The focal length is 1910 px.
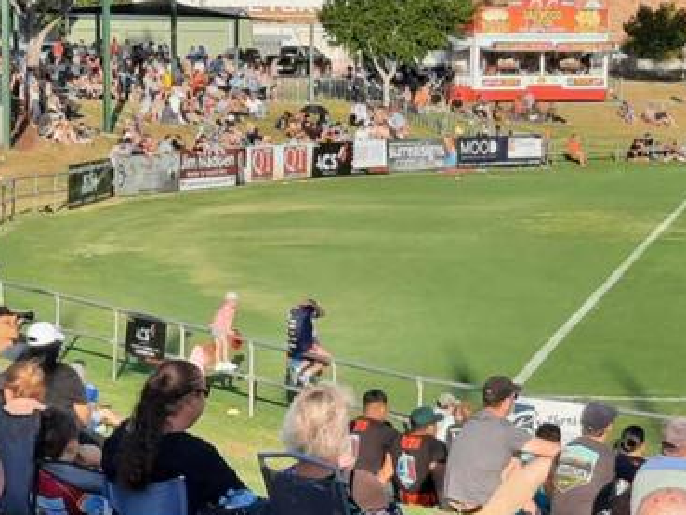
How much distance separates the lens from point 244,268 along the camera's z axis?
35.6 meters

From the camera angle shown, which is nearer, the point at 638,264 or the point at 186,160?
the point at 638,264

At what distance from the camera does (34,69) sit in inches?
2367

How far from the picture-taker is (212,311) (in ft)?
99.5

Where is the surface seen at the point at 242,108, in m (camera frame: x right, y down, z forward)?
(-3.48, -5.16, 66.13)

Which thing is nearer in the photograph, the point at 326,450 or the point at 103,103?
the point at 326,450

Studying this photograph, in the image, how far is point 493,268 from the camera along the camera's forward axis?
35.9 m

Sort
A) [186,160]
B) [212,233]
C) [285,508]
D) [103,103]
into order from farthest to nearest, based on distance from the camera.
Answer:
[103,103] → [186,160] → [212,233] → [285,508]

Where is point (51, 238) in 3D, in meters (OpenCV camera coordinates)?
(-6.01, -0.38, 39.17)

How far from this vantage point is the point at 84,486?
334 inches

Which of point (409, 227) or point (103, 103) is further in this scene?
point (103, 103)

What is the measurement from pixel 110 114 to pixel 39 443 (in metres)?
52.5

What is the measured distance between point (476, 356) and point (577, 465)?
43.7 feet

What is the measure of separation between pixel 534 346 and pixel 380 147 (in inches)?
1257

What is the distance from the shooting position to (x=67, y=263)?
117 feet

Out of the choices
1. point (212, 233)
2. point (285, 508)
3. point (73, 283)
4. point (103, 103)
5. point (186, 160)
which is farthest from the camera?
point (103, 103)

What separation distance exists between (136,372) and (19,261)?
13163 mm

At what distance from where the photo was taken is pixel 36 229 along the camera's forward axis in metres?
40.5

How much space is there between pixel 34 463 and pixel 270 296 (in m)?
23.4

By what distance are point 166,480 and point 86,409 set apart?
17.9 ft

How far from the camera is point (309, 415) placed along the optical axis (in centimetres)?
767

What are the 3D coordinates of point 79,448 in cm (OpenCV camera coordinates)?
(-136, 99, 981)

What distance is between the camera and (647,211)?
47155 millimetres
